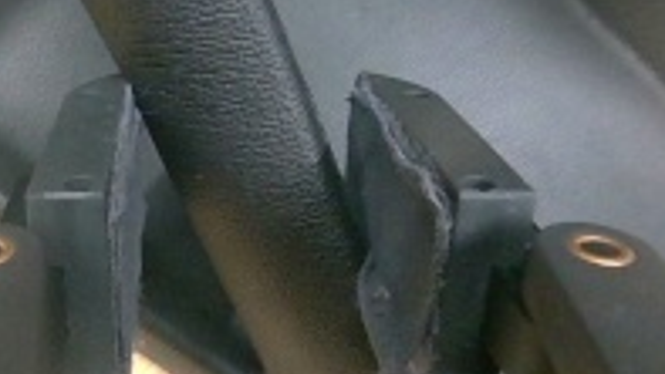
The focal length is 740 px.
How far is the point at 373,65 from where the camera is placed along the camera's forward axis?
0.182 meters

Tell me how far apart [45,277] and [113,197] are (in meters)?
0.014

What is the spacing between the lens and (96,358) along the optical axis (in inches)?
3.18

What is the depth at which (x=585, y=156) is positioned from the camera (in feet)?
0.646

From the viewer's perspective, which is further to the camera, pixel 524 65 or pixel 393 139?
pixel 524 65

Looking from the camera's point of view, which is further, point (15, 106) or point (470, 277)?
point (15, 106)

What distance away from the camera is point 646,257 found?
0.267 feet

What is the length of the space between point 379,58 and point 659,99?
7.5 centimetres

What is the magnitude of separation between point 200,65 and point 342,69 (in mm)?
87

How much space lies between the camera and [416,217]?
9.2 cm

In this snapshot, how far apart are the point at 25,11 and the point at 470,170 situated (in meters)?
0.104

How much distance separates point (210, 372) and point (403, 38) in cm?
9.7

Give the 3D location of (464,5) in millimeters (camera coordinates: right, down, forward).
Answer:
(32, -46, 191)

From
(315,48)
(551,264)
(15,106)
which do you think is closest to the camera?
(551,264)

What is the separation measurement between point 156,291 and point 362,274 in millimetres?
43

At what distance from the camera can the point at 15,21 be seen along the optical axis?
144 millimetres

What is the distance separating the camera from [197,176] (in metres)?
0.102

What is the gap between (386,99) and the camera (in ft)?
0.350

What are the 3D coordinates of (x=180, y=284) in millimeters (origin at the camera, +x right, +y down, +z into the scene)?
(-28, 18, 133)

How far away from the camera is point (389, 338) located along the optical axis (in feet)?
0.332

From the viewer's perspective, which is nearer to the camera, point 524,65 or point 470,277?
point 470,277

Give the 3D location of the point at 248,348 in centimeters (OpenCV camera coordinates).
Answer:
(-1.6, 3.0, 13.6)

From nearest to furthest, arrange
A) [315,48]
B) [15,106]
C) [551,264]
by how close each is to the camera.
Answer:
[551,264] < [15,106] < [315,48]
